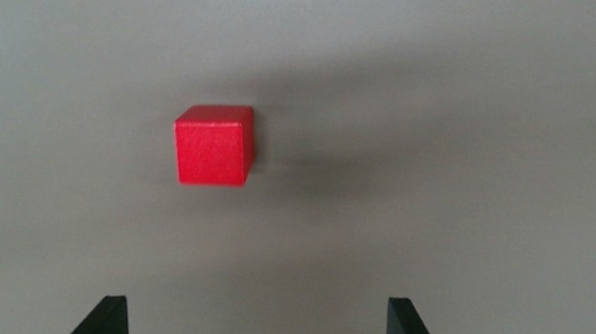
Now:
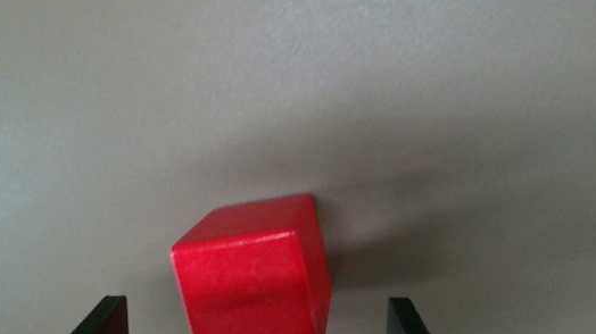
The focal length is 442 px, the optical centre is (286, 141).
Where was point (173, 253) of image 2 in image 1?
[175, 124]
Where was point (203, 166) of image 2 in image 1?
[190, 79]
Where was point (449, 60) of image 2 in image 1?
[341, 48]
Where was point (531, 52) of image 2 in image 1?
[383, 53]
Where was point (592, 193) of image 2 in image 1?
[397, 133]
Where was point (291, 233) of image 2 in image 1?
[239, 124]
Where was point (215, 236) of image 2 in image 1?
[198, 120]
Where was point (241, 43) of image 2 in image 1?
[226, 11]
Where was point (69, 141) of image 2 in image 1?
[106, 47]
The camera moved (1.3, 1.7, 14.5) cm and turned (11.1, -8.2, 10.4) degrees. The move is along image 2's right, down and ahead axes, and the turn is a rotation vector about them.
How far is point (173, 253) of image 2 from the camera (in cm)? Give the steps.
In image 1: (175, 124)
Lens distortion: small
Corrected for the turn = (175, 124) rotated by (-11.1, 8.2, -10.4) degrees = (246, 224)
Disparity in x = 246 - 173 = 73 px
Pixels from centre = 246 - 286 = -40 px
Depth = (focal length · move right - pixels from centre · move ahead) / disparity = (442 · 1.3 - (-40) · 14.5) / 73 = (574.6 - (-580)) / 73 = 1154.6 / 73 = 15.8 cm
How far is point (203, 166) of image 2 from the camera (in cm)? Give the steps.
In image 1: (190, 79)
Lens distortion: small
Corrected for the turn = (190, 79) rotated by (-11.1, 8.2, -10.4) degrees = (253, 177)
Disparity in x = 253 - 203 = 50 px
Pixels from centre = 253 - 286 = -33 px
Depth = (focal length · move right - pixels from centre · move ahead) / disparity = (442 · 1.3 - (-33) · 14.5) / 50 = (574.6 - (-478.5)) / 50 = 1053.1 / 50 = 21.1 cm
